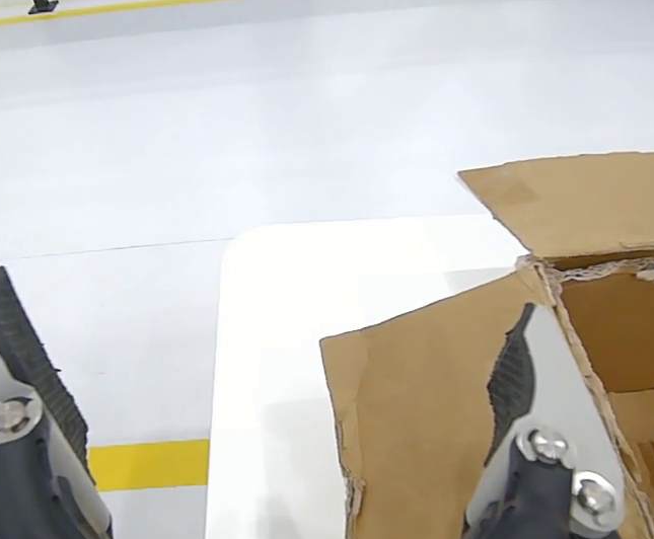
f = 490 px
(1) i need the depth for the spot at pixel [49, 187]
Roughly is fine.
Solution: From the viewpoint of this photo, the spot at pixel [49, 187] is 151 centimetres away.
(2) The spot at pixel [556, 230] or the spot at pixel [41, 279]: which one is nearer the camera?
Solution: Between the spot at pixel [41, 279] and the spot at pixel [556, 230], the nearer to the camera turns out to be the spot at pixel [556, 230].
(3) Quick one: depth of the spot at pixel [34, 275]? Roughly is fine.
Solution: The distance from the camera to the spot at pixel [34, 275] is 127 centimetres.
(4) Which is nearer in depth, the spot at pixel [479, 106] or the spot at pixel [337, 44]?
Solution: Of the spot at pixel [479, 106] and the spot at pixel [337, 44], the camera is closer to the spot at pixel [479, 106].
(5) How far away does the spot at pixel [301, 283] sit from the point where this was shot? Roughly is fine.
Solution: The distance from the camera to the spot at pixel [301, 283] comes out to 44 centimetres.
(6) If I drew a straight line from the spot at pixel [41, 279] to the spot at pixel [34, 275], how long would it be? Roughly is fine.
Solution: The real-world distance between the spot at pixel [41, 279] and the spot at pixel [34, 275] is approximately 3 centimetres.
